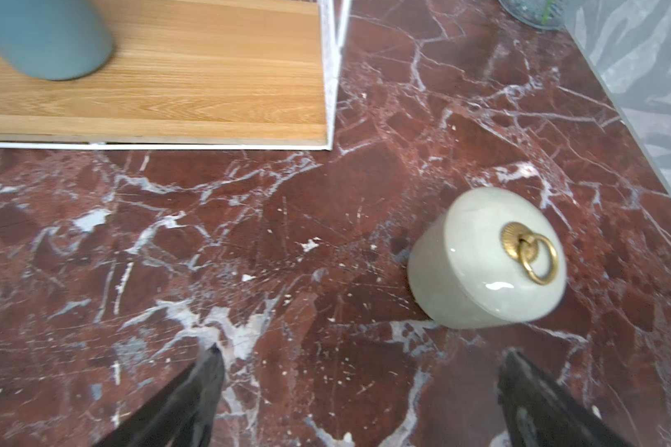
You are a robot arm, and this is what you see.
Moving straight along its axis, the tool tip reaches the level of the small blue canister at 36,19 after 16.2 cm.
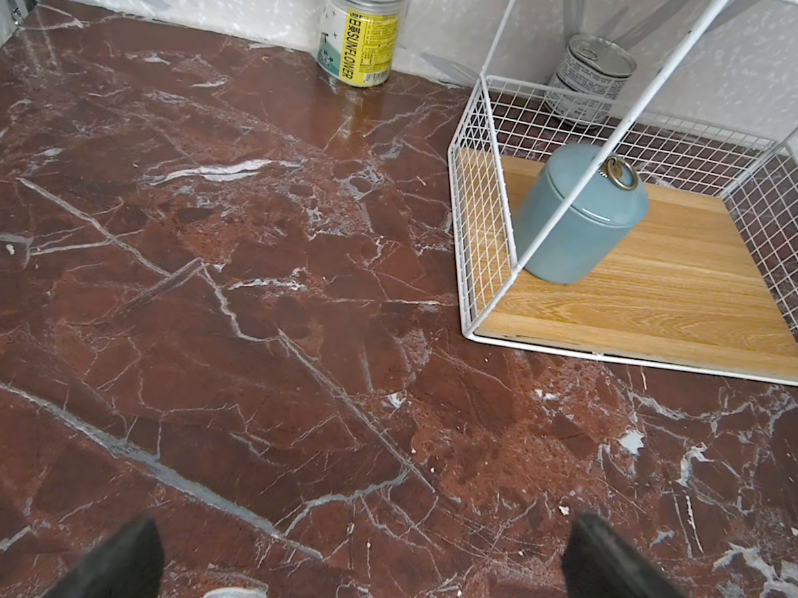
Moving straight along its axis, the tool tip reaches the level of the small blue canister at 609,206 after 23.3 cm.
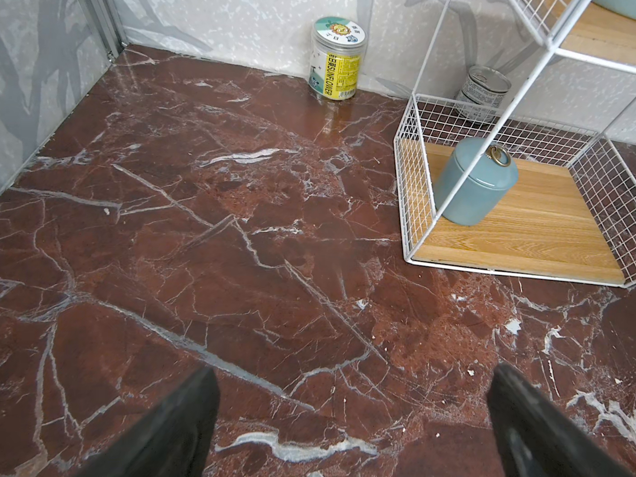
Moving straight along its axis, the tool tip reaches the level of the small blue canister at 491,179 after 24.2 cm.
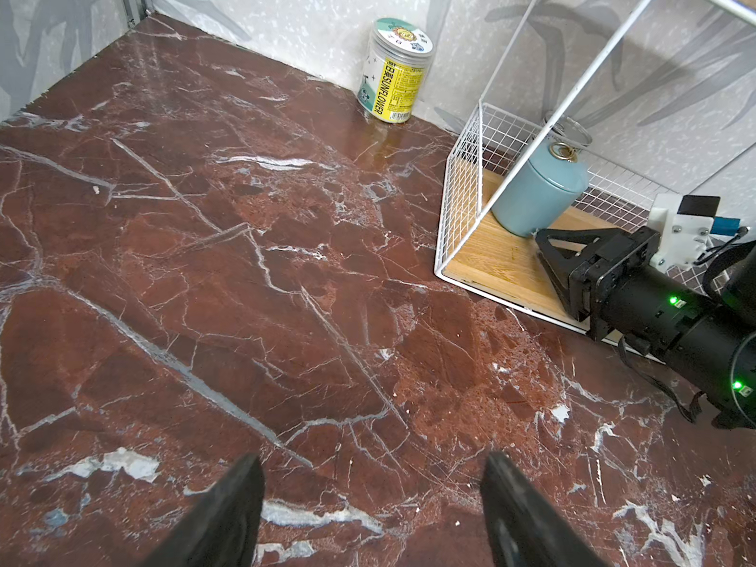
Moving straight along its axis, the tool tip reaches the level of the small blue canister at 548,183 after 27.3 cm.
